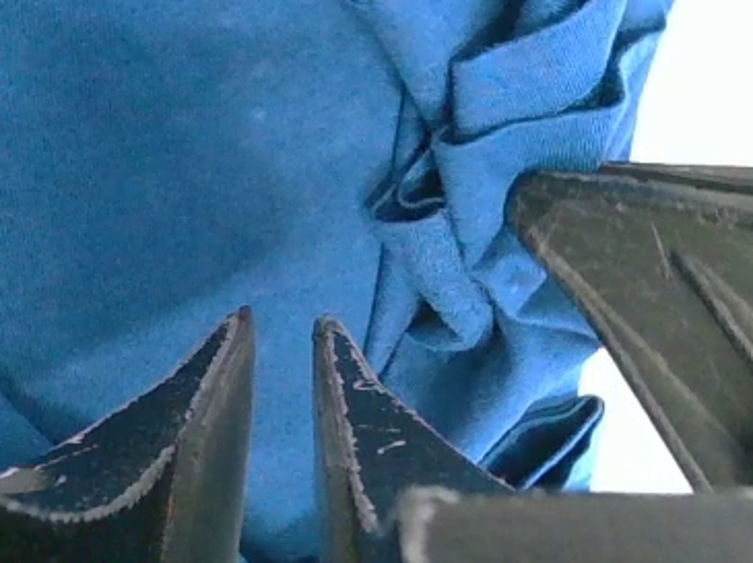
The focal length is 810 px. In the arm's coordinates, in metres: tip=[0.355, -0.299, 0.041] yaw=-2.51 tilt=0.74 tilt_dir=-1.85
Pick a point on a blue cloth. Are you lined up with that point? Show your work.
Blue cloth: pixel (73, 48)
Going straight down, the gripper lands at: (219, 281)
Offset right in the image ≈ -0.024 m
Offset up in the image ≈ 0.051 m
Image right, in the arm's axes = (cos(yaw), sin(yaw)) = (cos(-2.51), sin(-2.51)) = (-0.807, -0.590)
Image up, in the arm's axes = (-sin(yaw), cos(yaw)) = (0.590, -0.807)
Move = offset right × image right + offset up × image up = -0.024 × (-0.807, -0.590) + 0.051 × (0.590, -0.807) = (0.049, -0.027) m
New position = tip + move = (0.355, -0.299) + (0.049, -0.027) = (0.404, -0.326) m
Distance to move = √(0.049² + (-0.027)²) = 0.056 m
Lined up (within 0.02 m)? 0.056 ≥ 0.02, so no
